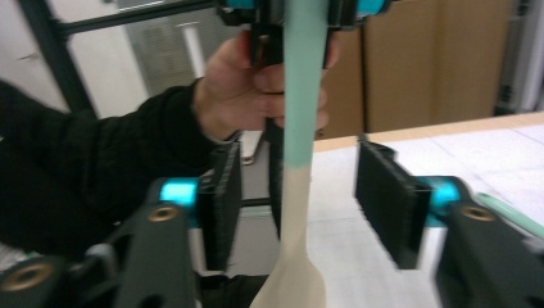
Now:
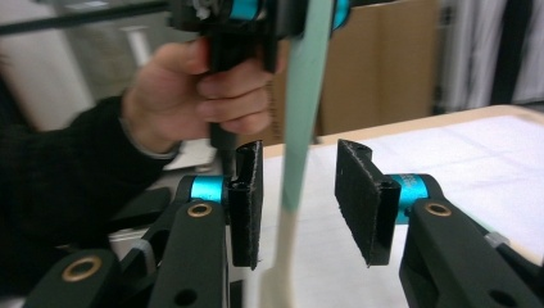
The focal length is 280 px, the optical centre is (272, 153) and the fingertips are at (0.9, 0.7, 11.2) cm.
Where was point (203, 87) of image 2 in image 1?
[257, 81]
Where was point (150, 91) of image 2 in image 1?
[213, 82]
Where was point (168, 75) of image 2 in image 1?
[226, 67]
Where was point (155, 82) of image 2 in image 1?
[216, 74]
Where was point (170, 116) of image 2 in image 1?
[230, 106]
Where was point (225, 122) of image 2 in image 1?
[278, 117]
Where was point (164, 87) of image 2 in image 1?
[223, 79]
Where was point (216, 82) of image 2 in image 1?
[267, 76]
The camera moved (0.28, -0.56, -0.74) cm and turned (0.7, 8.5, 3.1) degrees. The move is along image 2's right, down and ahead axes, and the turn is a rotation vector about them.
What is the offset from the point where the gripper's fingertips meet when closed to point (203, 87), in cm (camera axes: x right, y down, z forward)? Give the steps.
Match in image 1: (257, 81)
Lens distortion: small
With the camera's turn undone = (257, 81) rotated by (-0.7, -8.5, -3.1) degrees = (211, 85)
Shift in x = 211 − 203 = 8 px, too small to triangulate
Depth ≈ 17.7 cm
Right of the camera = (x − centre x) × depth / focal length = (203 − 272) × 17.7 / 280 = -4.4 cm
Down from the camera = (y − centre y) × depth / focal length = (87 − 153) × 17.7 / 280 = -4.2 cm
From the fingertips = (right, down, depth) − fingertips = (-4.4, -4.2, 17.7) − (0.9, 0.7, 11.2) = (-5.3, -4.9, 6.5) cm
Between the fingers? no
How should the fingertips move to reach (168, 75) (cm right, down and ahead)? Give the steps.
Match in image 1: (226, 67)
Lens distortion: small
With the camera's turn undone = (226, 67) rotated by (-0.7, -8.5, -3.1) degrees = (177, 71)
Shift in x = 177 − 168 = 9 px, too small to triangulate
Depth ≈ 18.8 cm
Right of the camera = (x − centre x) × depth / focal length = (168 − 272) × 18.8 / 280 = -7.0 cm
Down from the camera = (y − centre y) × depth / focal length = (75 − 153) × 18.8 / 280 = -5.2 cm
From the fingertips = (right, down, depth) − fingertips = (-7.0, -5.2, 18.8) − (0.9, 0.7, 11.2) = (-7.9, -5.9, 7.6) cm
Between the fingers? no
